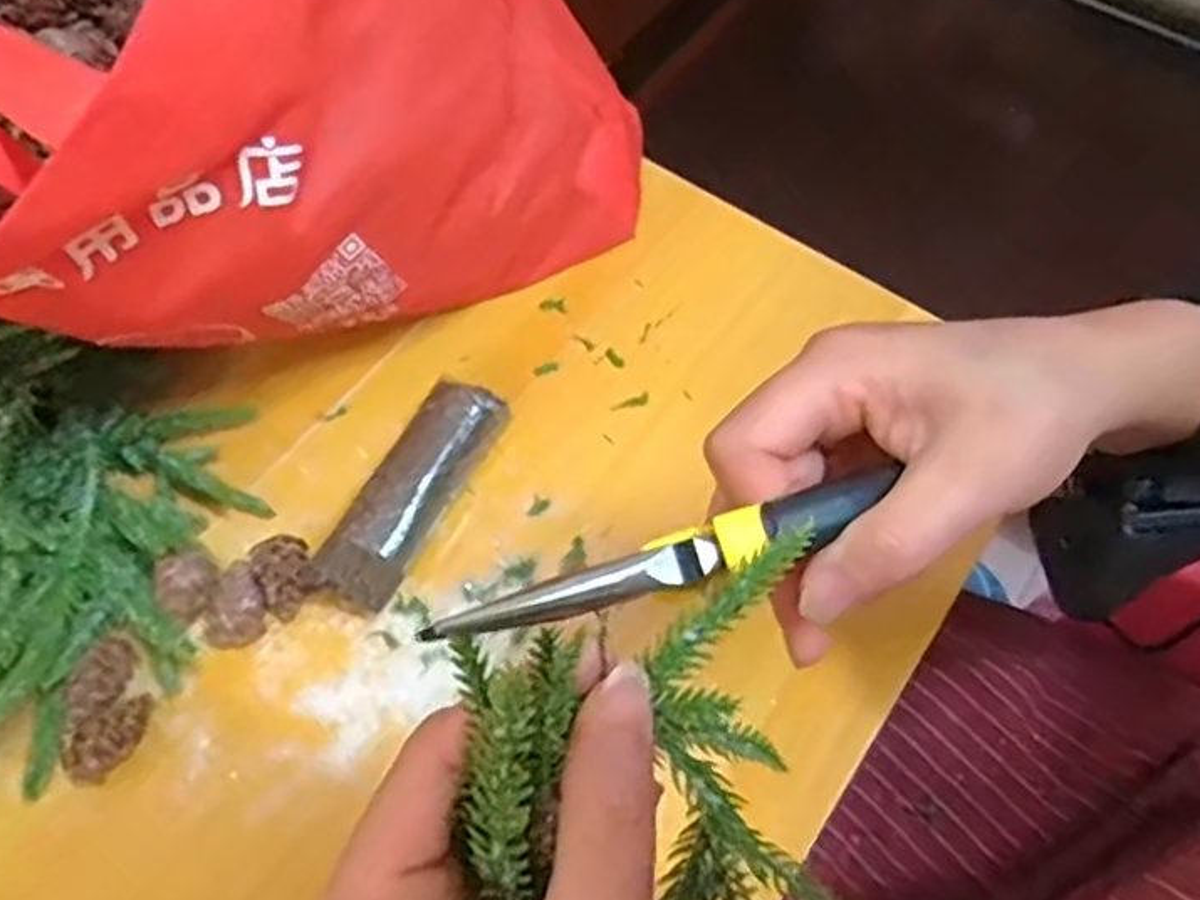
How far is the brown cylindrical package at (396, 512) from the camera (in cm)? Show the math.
Opposite edges: (477, 386), (333, 601)
Physical size: about 11.7 cm
Apparent size = sqrt((477 - 333)^2 + (601 - 386)^2) = 259 px
Focal length: about 950 px
Depth = focal length * physical size / apparent size = 950 * 11.7 / 259 = 42.9 cm
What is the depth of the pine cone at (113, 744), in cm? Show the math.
Opposite edges: (66, 775), (153, 697)
Physical size: about 4.7 cm
Apparent size = sqrt((153 - 66)^2 + (775 - 697)^2) = 117 px
Depth = focal length * physical size / apparent size = 950 * 4.7 / 117 = 38.2 cm
